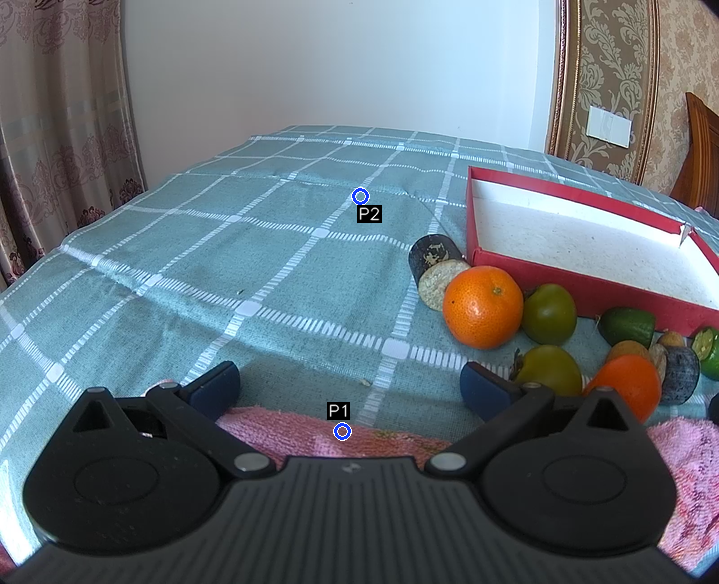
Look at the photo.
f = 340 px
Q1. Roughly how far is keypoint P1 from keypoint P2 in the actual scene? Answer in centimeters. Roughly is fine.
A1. 25 cm

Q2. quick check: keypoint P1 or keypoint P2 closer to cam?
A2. Keypoint P1

